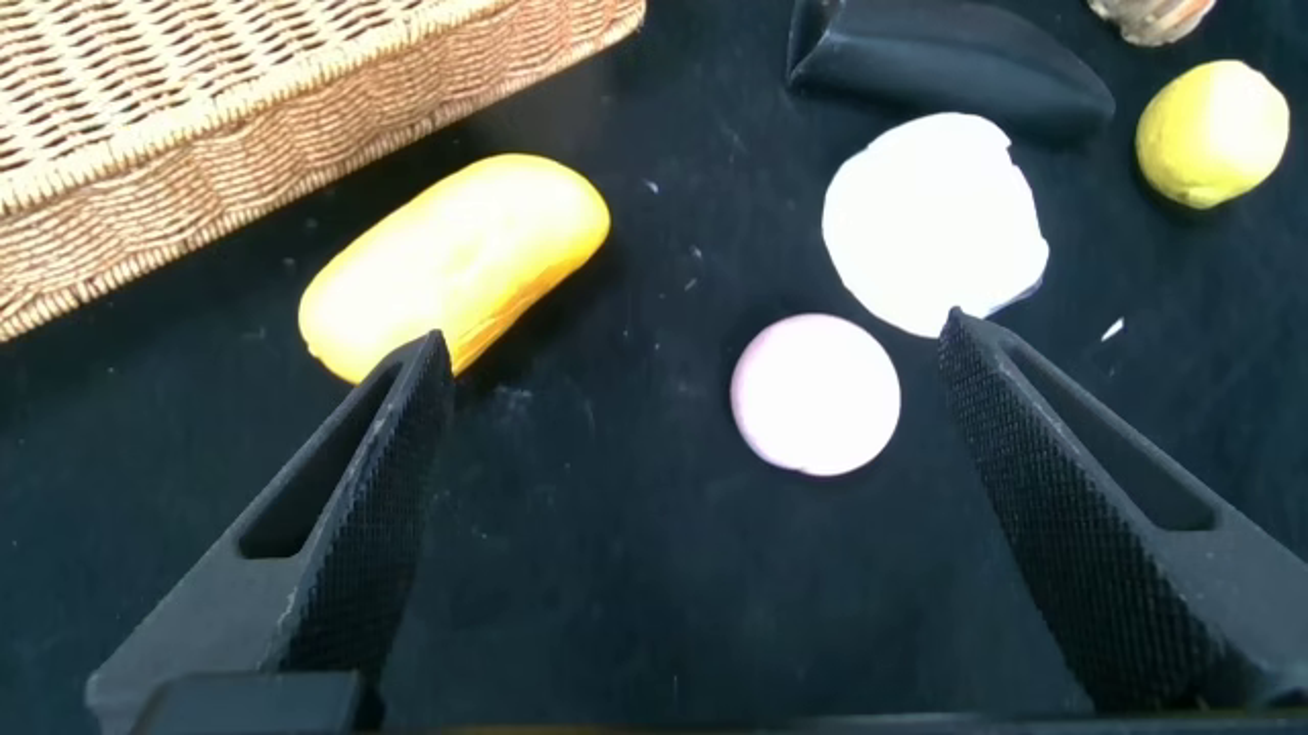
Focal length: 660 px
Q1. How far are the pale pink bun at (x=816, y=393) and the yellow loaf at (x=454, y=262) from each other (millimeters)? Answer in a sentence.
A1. The direct distance between the pale pink bun at (x=816, y=393) and the yellow loaf at (x=454, y=262) works out to 146 millimeters.

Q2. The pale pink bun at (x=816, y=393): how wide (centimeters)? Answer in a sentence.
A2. Measured across, the pale pink bun at (x=816, y=393) comes to 7.0 centimeters.

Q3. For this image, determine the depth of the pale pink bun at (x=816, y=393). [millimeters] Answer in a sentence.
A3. The estimated depth of the pale pink bun at (x=816, y=393) from the camera is 263 millimeters.

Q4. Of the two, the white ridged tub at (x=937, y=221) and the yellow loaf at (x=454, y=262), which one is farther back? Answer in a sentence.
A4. From the camera's viewpoint, the farther of the white ridged tub at (x=937, y=221) and the yellow loaf at (x=454, y=262) is the white ridged tub.

